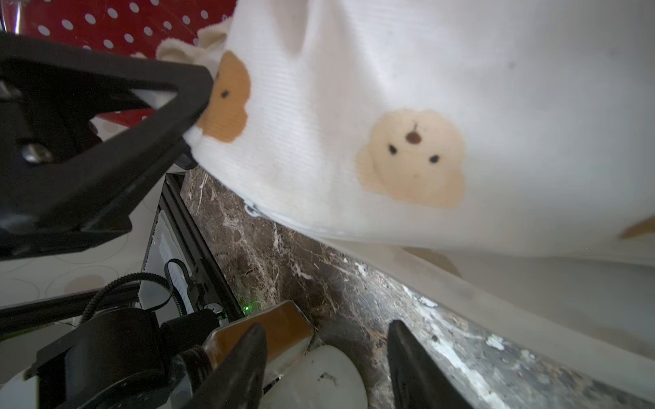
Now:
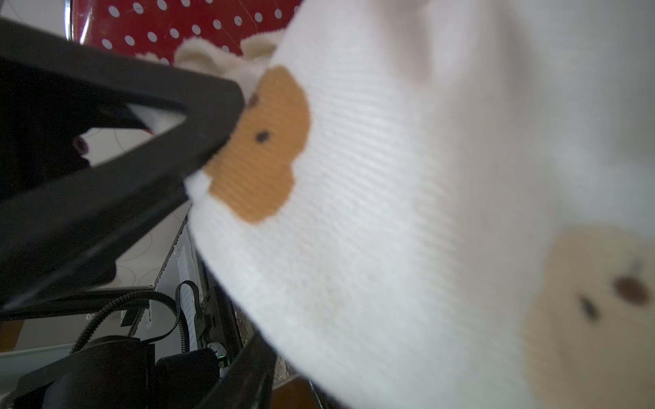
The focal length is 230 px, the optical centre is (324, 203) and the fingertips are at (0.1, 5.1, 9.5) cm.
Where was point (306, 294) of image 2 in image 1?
[263, 170]
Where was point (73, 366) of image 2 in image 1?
[86, 332]
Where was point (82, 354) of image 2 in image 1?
[92, 322]
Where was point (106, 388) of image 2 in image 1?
[121, 345]
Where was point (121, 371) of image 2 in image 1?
[131, 330]
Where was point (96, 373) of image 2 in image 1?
[109, 333]
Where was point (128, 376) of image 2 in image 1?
[138, 333]
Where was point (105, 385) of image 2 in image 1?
[120, 341]
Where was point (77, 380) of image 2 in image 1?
[93, 343]
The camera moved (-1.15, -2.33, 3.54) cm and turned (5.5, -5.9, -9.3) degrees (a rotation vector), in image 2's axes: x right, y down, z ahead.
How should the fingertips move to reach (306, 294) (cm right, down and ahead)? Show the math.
In image 1: (263, 170)
Lens distortion: small
Without the rotation = (263, 170) rotated by (-5.5, 5.9, 9.3) degrees = (292, 185)
Parallax in y = 185 - 294 = -109 px
Pixels from centre = 185 - 203 = -18 px
Depth = (focal length * move down - pixels from centre * move ahead) / parallax = (230 * (-2.33) - (-18) * 3.54) / (-109) = (-535.9 - (-63.72)) / (-109) = -472.18 / (-109) = 4.3 cm
Right of the camera = (x - centre x) * depth / focal length = (306 - 324) * 4.3 / 230 = -0.3 cm
Down from the camera = (y - centre y) * depth / focal length = (294 - 203) * 4.3 / 230 = 1.7 cm
Offset = (right, down, depth) - fingertips = (-0.3, 1.7, 4.3) - (0.1, 5.1, 9.5) = (-0.4, -3.4, -5.2) cm
If I closed now, would that point be between the fingertips? no
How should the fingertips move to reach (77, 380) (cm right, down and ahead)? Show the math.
In image 1: (93, 343)
Lens distortion: small
Without the rotation = (93, 343) rotated by (-5.5, 5.9, 9.3) degrees = (106, 323)
Parallax in y = 323 - 380 = -57 px
Pixels from centre = 323 - 203 = 120 px
Depth = (focal length * move down - pixels from centre * move ahead) / parallax = (230 * (-2.33) - 120 * 3.54) / (-57) = (-535.9 - 424.8) / (-57) = -960.7 / (-57) = 16.9 cm
Right of the camera ≈ -18.2 cm
Down from the camera ≈ 12.2 cm
Offset = (right, down, depth) - fingertips = (-18.2, 12.2, 16.9) - (0.1, 5.1, 9.5) = (-18.3, 7.1, 7.4) cm
If I closed now, would that point be between the fingertips? no
